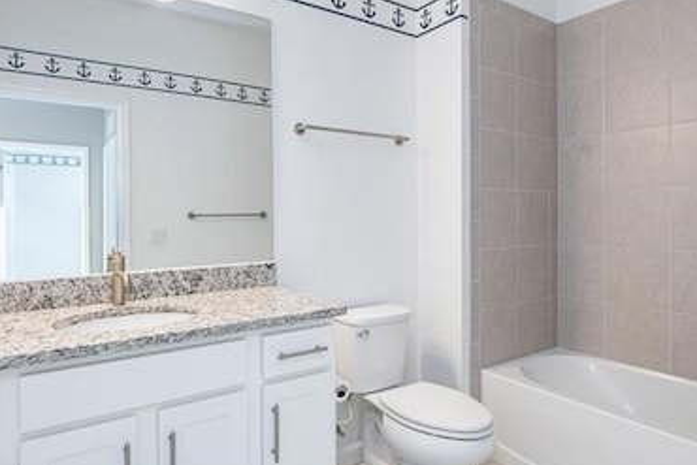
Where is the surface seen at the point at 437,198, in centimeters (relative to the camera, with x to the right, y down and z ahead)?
(44, -17, 234)

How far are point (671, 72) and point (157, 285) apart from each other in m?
2.44

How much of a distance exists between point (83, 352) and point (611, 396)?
2.41 metres

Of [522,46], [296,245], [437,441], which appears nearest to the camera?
[437,441]

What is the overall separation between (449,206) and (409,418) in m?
1.00

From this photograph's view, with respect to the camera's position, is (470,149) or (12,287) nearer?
(12,287)

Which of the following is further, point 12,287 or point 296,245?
point 296,245

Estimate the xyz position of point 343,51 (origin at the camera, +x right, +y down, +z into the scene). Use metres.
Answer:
(-0.02, -0.83, 2.13)

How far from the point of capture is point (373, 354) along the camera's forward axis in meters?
2.04

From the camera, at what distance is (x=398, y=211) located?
2366 millimetres

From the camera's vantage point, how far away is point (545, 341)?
2.65 meters

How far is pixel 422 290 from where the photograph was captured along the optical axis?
2.43 metres

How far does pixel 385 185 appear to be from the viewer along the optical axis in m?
2.31

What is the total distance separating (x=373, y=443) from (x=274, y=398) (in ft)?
3.11

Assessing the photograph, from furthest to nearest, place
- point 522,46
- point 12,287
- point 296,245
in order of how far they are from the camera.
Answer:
1. point 522,46
2. point 296,245
3. point 12,287

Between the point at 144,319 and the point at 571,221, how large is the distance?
7.23 feet

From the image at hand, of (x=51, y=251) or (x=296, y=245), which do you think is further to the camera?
(x=296, y=245)

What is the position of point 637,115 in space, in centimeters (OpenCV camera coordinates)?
(142, -58, 232)

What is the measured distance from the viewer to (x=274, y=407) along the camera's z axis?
142 cm

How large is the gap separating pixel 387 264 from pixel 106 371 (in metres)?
1.42

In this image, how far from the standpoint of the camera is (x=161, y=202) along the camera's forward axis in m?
1.75

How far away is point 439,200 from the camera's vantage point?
91.8 inches

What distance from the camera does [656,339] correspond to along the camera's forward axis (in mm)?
2302
